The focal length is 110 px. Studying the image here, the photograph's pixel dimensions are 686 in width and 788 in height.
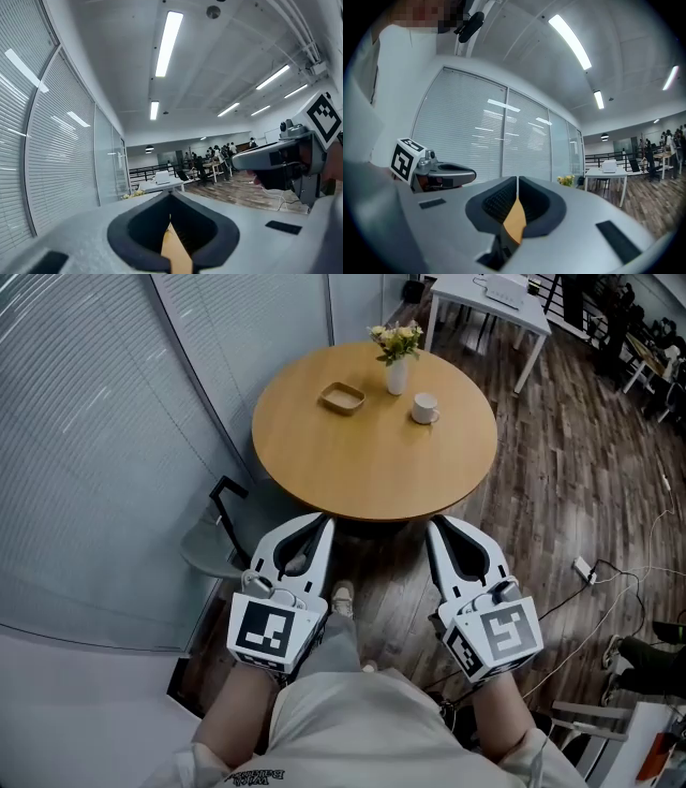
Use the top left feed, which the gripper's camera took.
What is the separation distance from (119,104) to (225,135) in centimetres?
575.1

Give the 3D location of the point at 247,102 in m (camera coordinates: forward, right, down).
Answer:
(5.264, 4.232, -1.959)

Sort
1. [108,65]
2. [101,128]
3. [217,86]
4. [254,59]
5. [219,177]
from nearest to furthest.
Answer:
[101,128]
[108,65]
[254,59]
[217,86]
[219,177]

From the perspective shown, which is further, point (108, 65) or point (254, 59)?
point (254, 59)

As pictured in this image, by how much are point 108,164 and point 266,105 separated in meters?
7.78

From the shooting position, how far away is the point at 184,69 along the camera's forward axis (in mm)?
3007

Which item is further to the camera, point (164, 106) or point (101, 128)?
point (164, 106)

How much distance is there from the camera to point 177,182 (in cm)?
242.6

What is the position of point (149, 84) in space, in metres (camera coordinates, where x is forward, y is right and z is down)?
(3.243, -0.708, -1.704)

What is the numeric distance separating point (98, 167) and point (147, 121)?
382.9cm

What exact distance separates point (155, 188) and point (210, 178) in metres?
3.26

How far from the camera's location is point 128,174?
14.513 feet

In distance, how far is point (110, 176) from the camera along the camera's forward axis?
6.681 feet

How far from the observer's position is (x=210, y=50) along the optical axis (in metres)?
2.40

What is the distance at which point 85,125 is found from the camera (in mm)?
1245

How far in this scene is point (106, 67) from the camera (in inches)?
88.00

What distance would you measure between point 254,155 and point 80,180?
1.47 m

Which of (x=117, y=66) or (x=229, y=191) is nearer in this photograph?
(x=117, y=66)

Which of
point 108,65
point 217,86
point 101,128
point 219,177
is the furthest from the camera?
point 219,177

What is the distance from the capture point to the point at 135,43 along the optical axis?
6.057 ft

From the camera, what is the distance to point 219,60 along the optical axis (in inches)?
108.50

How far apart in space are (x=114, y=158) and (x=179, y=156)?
11.985ft

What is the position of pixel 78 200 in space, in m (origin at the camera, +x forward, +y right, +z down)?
(0.809, -0.955, 0.660)
